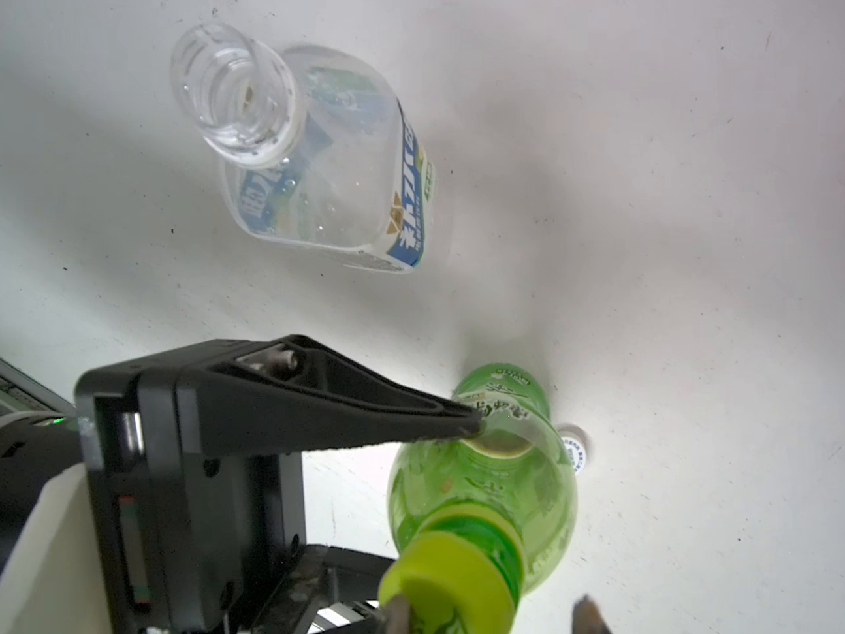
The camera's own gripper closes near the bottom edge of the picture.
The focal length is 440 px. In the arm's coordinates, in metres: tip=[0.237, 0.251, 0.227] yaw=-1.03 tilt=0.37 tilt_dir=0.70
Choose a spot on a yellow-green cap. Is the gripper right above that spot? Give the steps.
Yellow-green cap: pixel (454, 589)
Going straight down, the gripper lands at: (490, 626)
Gap right in the picture ≈ -0.008 m
Gap up in the picture ≈ 0.008 m
Picture right, in the arm's axes = (cos(yaw), sin(yaw)) = (cos(-1.03), sin(-1.03)) = (0.515, -0.857)
Picture up, in the arm's axes = (-sin(yaw), cos(yaw)) = (0.857, 0.515)
Move = gap right × picture right + gap up × picture up = -0.008 × (0.515, -0.857) + 0.008 × (0.857, 0.515) = (0.003, 0.011) m
Goal = tip + move = (0.237, 0.251) + (0.003, 0.011) = (0.240, 0.262) m
Length of the move = √(0.003² + 0.011²) = 0.011 m
Lined up (within 0.02 m)? 0.011 < 0.02, so yes
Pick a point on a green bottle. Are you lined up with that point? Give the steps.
Green bottle: pixel (459, 488)
Going straight down, the gripper lands at: (490, 626)
Gap right in the picture ≈ -0.012 m
Gap up in the picture ≈ 0.014 m
Picture right, in the arm's axes = (cos(yaw), sin(yaw)) = (cos(-1.03), sin(-1.03)) = (0.515, -0.857)
Picture up, in the arm's axes = (-sin(yaw), cos(yaw)) = (0.857, 0.515)
Move = gap right × picture right + gap up × picture up = -0.012 × (0.515, -0.857) + 0.014 × (0.857, 0.515) = (0.006, 0.017) m
Goal = tip + move = (0.237, 0.251) + (0.006, 0.017) = (0.243, 0.268) m
Length of the move = √(0.006² + 0.017²) = 0.018 m
Lined up (within 0.02 m)? 0.018 < 0.02, so yes
